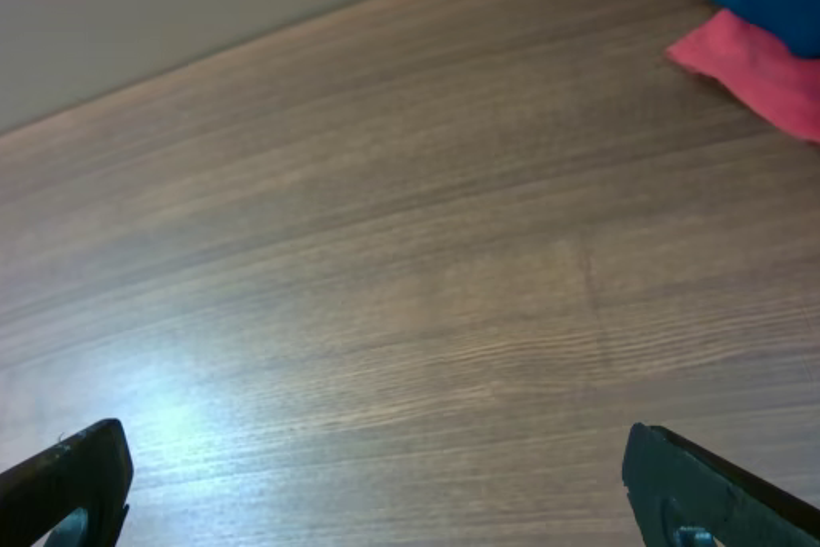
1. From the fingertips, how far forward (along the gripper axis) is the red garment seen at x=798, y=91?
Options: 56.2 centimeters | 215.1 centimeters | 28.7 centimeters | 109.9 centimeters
28.7 centimeters
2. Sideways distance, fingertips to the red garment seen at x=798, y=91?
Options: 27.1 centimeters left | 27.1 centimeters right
27.1 centimeters right
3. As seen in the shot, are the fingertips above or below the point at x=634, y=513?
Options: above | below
above
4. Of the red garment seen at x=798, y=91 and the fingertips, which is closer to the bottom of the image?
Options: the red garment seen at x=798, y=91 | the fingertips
the fingertips
